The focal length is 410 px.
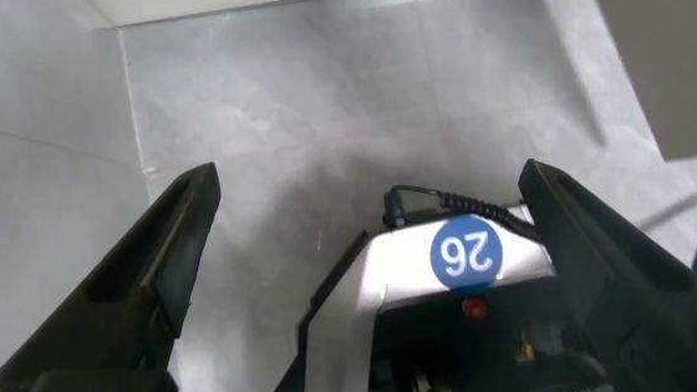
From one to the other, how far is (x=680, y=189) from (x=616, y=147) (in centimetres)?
17.6

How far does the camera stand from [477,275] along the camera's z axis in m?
0.51

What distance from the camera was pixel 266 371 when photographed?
0.74 metres

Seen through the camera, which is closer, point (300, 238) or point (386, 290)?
point (386, 290)

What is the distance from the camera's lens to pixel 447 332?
51.2cm

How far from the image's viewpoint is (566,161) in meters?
0.79

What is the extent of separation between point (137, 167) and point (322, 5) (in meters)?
0.44

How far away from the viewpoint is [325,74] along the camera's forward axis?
2.440ft

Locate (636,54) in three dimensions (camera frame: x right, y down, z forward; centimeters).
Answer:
(46.3, -22.8, 65.1)

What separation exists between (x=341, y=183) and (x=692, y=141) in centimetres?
55.9

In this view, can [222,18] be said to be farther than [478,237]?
Yes

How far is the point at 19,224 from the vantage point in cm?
39.1

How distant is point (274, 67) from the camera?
2.398 feet

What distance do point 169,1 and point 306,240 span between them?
1.428 feet

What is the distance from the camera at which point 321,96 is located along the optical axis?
0.74 metres

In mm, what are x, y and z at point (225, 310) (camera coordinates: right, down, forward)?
(-224, 209, 734)

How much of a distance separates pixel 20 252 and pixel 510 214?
0.54 meters

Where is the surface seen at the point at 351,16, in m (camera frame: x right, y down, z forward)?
(0.005, -0.332, 0.748)

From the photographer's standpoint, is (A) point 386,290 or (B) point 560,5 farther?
(B) point 560,5

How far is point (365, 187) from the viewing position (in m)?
0.75

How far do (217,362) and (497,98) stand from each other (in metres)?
0.72
